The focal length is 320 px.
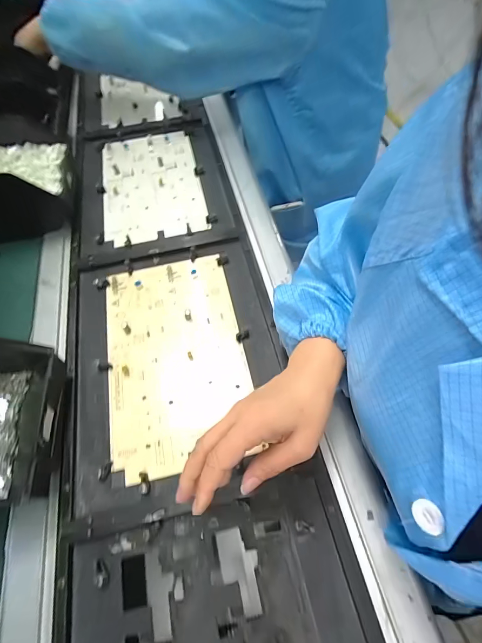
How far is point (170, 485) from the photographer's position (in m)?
0.341

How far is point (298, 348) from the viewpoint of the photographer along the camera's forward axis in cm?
31.3

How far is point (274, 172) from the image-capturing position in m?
0.726

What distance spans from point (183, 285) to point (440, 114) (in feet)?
1.147

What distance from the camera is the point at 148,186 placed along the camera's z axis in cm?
57.9

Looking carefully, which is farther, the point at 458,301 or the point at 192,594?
the point at 192,594

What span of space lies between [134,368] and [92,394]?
0.056 meters

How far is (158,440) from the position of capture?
0.365m

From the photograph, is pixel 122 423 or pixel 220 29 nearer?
pixel 122 423

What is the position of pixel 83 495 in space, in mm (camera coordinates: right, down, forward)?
(-163, 180, 334)

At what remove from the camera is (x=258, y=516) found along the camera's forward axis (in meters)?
0.325

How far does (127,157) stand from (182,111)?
189 millimetres

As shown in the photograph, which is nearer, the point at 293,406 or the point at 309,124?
the point at 293,406

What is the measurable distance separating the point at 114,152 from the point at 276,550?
68.8 centimetres

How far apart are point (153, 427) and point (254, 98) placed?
629mm

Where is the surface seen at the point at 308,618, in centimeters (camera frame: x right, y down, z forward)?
(6.0, 26.4, 28.5)

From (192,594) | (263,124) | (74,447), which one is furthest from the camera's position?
(263,124)

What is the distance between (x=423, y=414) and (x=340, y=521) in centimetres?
17.5

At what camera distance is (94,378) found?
0.401 metres

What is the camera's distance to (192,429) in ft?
1.221

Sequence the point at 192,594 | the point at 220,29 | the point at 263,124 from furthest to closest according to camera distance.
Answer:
the point at 263,124 → the point at 220,29 → the point at 192,594

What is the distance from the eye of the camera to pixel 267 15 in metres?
0.507

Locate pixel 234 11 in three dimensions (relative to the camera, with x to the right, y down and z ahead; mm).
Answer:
(-10, -473, 492)
